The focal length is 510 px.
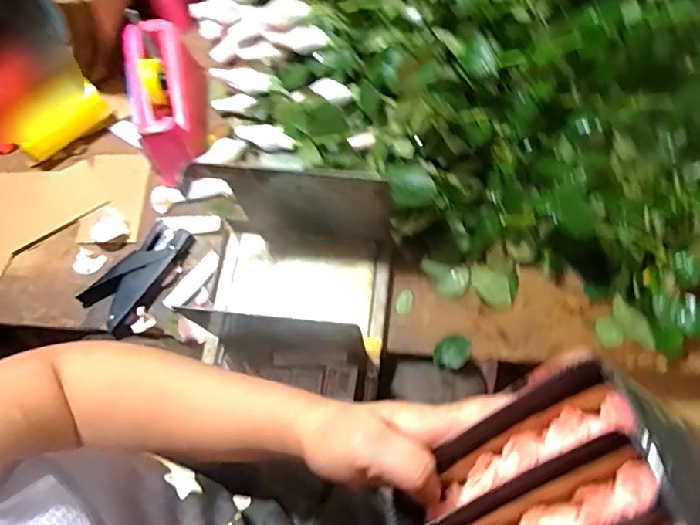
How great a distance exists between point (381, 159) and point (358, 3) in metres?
0.21

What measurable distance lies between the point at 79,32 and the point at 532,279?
26.40 inches

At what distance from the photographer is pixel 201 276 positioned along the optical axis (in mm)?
688

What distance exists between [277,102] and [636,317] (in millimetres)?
567

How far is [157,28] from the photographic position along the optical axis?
0.73 meters

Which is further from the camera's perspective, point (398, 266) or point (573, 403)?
point (398, 266)

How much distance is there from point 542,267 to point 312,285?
0.993 ft

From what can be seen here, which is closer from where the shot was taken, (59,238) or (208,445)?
(208,445)

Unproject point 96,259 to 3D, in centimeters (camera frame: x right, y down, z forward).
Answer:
(-33.4, -0.4, 71.5)

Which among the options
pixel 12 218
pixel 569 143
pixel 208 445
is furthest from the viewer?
pixel 12 218

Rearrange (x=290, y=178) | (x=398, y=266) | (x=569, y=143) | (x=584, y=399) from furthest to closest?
(x=398, y=266)
(x=569, y=143)
(x=290, y=178)
(x=584, y=399)

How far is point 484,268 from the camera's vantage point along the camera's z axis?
65.0 cm

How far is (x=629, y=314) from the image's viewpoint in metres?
0.62

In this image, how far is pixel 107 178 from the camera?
0.76 metres

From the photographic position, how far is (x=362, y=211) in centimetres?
59.3

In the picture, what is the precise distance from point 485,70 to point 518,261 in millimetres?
237

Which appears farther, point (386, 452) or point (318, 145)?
point (318, 145)

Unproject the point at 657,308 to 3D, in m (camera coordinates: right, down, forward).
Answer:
(0.373, 0.056, 0.591)

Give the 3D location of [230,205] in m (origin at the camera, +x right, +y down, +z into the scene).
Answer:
(-0.162, -0.078, 0.720)

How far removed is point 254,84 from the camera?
745 mm

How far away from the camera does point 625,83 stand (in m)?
0.66

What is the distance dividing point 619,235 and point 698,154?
0.588 ft

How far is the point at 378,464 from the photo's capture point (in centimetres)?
27.4
